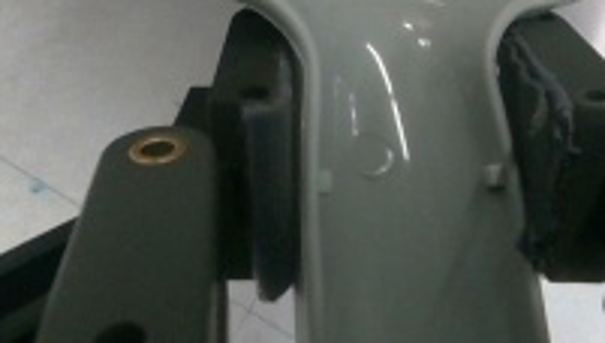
measured depth of pixel (546, 1):
0.097 m
pixel (22, 88) depth value:
0.141 m
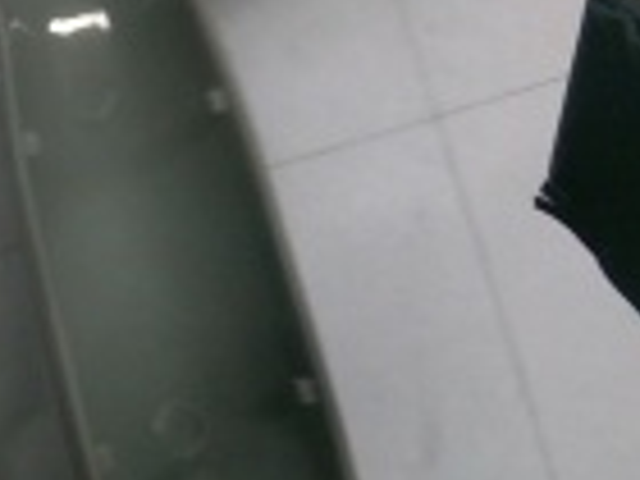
measured depth of pixel (468, 134):
0.168 m
pixel (395, 331) depth value:
0.160 m
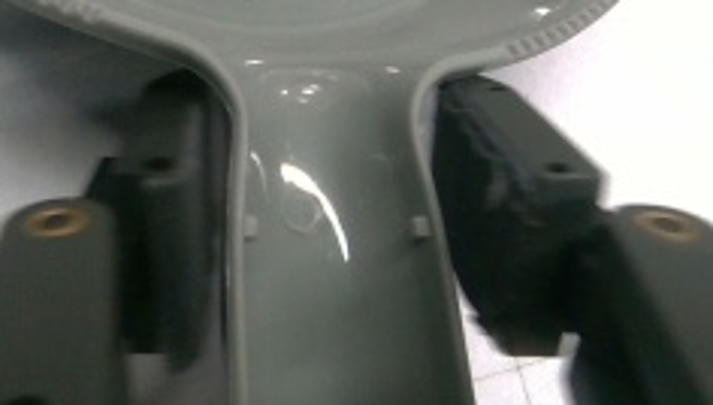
measured depth of pixel (439, 315):
0.083 m
pixel (693, 4) depth value:
0.174 m
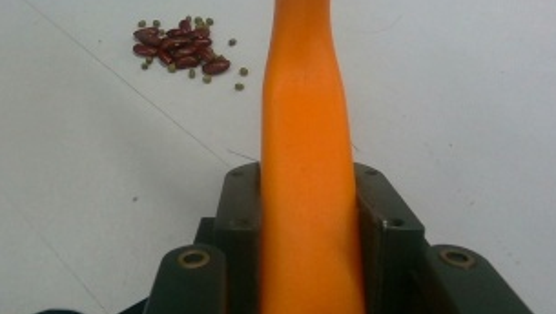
measured depth of pixel (82, 121):
0.229 m
pixel (447, 307) depth value:
0.060 m
